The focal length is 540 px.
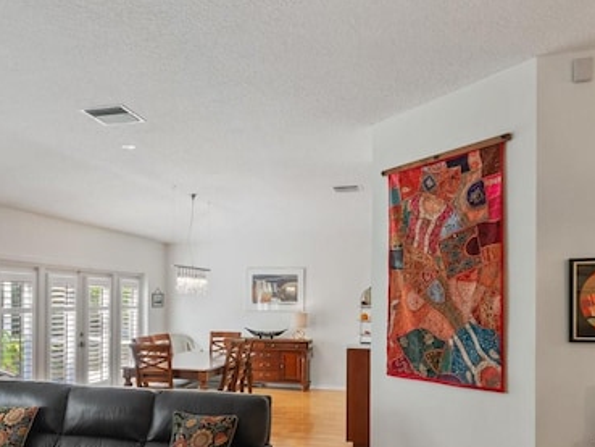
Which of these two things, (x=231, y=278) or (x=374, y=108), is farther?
(x=231, y=278)

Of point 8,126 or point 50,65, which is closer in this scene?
point 50,65

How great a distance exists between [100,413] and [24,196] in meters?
3.22

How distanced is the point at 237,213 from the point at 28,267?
2.83m

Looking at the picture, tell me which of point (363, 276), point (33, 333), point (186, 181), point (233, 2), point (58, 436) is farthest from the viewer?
point (363, 276)

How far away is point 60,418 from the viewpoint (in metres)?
3.51

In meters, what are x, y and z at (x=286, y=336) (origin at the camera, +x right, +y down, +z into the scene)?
(-0.20, 1.90, 8.82)

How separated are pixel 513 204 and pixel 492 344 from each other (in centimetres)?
81

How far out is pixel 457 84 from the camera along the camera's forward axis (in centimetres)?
340

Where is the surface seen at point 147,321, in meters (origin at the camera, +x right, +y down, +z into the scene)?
(-2.65, 1.74, 9.15)

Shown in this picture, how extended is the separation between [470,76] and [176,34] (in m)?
1.71

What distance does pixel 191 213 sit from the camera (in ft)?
24.3

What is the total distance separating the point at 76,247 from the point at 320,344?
4.09 m

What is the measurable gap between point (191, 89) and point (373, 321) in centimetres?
207

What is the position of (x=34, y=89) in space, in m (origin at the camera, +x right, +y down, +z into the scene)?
(-1.55, -0.78, 3.15)

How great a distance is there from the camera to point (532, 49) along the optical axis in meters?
2.99

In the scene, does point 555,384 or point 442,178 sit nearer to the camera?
point 555,384

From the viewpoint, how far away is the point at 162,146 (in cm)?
433

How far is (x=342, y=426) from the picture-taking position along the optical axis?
6041mm

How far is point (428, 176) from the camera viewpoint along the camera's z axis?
3.63 meters

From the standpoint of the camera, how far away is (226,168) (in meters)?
5.10

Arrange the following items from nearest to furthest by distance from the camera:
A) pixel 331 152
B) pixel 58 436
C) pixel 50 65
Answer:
pixel 50 65, pixel 58 436, pixel 331 152

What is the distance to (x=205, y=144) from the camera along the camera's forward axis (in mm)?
4334
